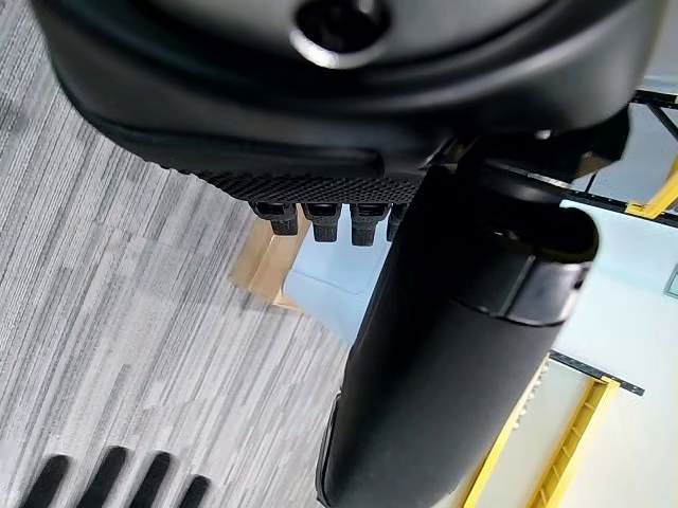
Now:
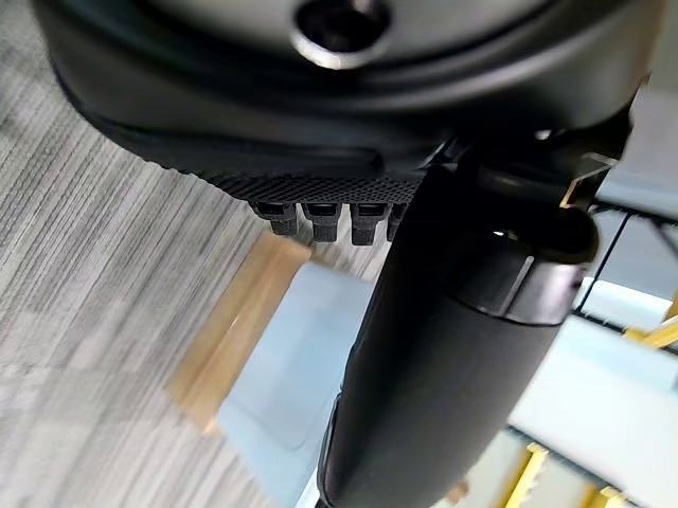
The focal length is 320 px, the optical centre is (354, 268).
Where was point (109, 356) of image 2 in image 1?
[190, 237]
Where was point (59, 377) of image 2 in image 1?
[153, 249]
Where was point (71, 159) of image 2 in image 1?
hidden
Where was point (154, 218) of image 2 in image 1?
hidden
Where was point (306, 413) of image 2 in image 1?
hidden
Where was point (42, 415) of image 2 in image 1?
[140, 284]
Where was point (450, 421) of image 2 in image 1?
on the gripper
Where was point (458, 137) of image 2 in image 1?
on the gripper
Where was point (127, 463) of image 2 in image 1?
[204, 347]
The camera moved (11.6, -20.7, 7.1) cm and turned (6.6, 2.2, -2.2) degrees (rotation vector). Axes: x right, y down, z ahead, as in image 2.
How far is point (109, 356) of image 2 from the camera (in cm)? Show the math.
In image 1: (190, 237)
Lens distortion: small
Corrected for the turn = (190, 237) rotated by (-6.6, -2.2, 2.2) degrees = (176, 267)
Shift in y = 267 - 356 = -89 px
Pixels from centre = 267 - 268 = -1 px
Depth = (focal length * move down - pixels from centre * move ahead) / shift = (320 * (-20.7) - (-1) * 7.1) / (-89) = (-6624 - (-7.1)) / (-89) = -6616.9 / (-89) = 74.3 cm
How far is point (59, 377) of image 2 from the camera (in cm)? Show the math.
In image 1: (153, 249)
Lens distortion: small
Corrected for the turn = (153, 249) rotated by (-6.6, -2.2, 2.2) degrees = (136, 278)
Shift in y = 278 - 377 = -99 px
Pixels from centre = 278 - 268 = 10 px
Depth = (focal length * move down - pixels from centre * move ahead) / shift = (320 * (-20.7) - 10 * 7.1) / (-99) = (-6624 - 71) / (-99) = -6695 / (-99) = 67.6 cm
